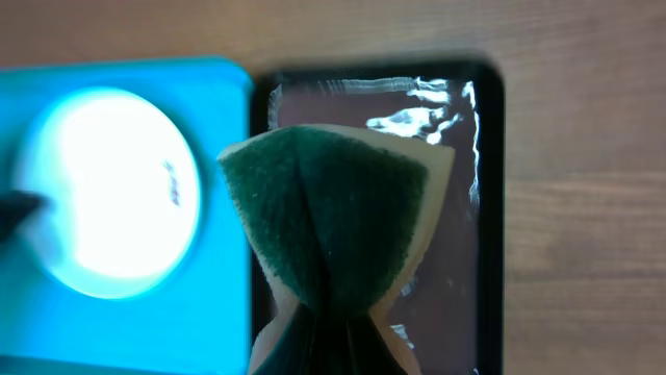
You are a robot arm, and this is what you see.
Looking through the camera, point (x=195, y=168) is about 304 millimetres away.
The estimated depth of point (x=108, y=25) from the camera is 327 millimetres.
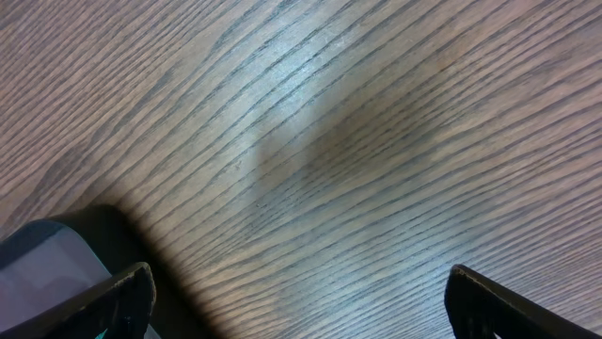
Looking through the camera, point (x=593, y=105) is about 168 millimetres away.
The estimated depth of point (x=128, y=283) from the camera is 83 millimetres.
